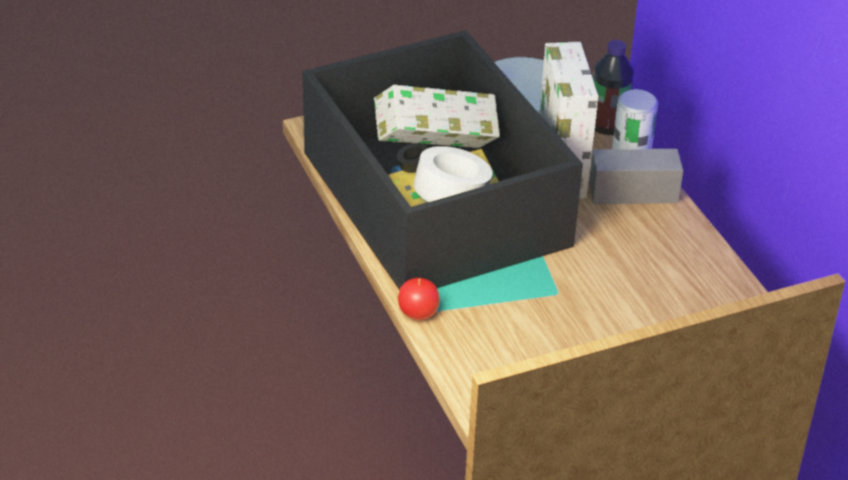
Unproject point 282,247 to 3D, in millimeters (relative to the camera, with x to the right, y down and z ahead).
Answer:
(-334, 18, 4147)

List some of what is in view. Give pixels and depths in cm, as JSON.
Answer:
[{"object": "box", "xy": [436, 117], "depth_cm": 278.4}]

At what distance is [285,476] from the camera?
3602 mm

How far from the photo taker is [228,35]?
15.798 ft

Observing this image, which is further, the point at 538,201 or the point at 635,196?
the point at 635,196

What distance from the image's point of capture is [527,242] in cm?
275.5

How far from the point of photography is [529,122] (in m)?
2.808

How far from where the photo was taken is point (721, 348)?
2.526 meters

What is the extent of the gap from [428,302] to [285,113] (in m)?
1.994

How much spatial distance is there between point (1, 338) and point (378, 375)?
842mm

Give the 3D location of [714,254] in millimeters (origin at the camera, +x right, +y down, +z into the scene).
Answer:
(465, 23, 2808)

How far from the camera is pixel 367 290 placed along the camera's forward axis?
4.040 metres

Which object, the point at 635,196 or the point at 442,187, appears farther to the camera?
the point at 635,196

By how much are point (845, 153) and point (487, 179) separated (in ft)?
1.802

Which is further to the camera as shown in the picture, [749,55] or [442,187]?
[749,55]

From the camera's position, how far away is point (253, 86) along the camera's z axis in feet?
15.213

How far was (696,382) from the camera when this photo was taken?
255.3 centimetres

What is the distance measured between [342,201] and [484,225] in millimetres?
286
